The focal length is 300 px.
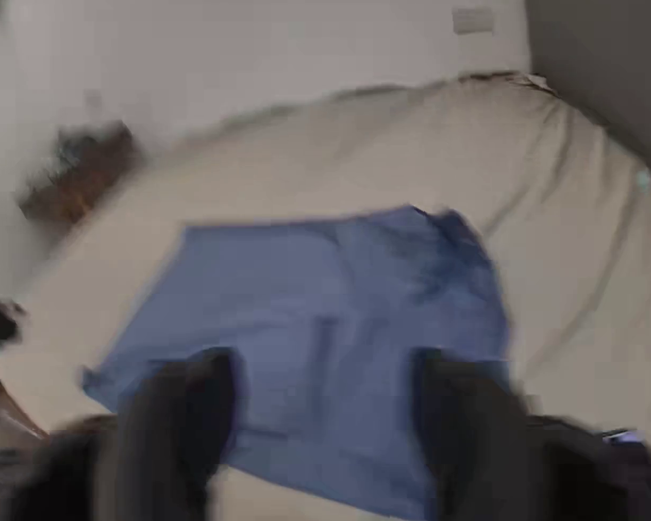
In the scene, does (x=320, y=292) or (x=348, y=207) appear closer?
(x=320, y=292)

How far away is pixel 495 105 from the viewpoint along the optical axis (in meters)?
0.86

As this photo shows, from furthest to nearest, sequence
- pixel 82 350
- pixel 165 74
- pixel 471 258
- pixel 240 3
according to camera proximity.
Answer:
1. pixel 165 74
2. pixel 240 3
3. pixel 82 350
4. pixel 471 258

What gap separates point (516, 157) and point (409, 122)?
45.0 centimetres

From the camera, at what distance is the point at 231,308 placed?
0.56 m

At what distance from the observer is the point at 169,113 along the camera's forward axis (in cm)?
142.8

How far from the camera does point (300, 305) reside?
504 millimetres

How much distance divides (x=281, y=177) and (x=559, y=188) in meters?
0.77

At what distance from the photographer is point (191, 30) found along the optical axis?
1072mm

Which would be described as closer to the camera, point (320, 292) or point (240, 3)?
point (320, 292)

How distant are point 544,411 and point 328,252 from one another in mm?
444

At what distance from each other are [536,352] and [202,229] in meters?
0.84

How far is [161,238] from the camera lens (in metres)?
0.89

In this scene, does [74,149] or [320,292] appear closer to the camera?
[320,292]

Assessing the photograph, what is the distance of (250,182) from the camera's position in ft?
3.21

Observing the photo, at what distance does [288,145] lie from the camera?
1.14 meters

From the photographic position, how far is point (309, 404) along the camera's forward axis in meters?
0.37

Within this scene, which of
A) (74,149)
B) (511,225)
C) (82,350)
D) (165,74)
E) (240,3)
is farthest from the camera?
(74,149)

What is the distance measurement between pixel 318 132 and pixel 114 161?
4.231 feet

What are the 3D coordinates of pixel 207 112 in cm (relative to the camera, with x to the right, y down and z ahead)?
(-63.3, -77.2, 139.3)

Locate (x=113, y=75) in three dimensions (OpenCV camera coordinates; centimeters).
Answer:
(-127.8, -106.5, 127.3)

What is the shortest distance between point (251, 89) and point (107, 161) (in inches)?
40.00

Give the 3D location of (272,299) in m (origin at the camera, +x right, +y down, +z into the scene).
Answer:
(-0.095, 0.072, 0.537)
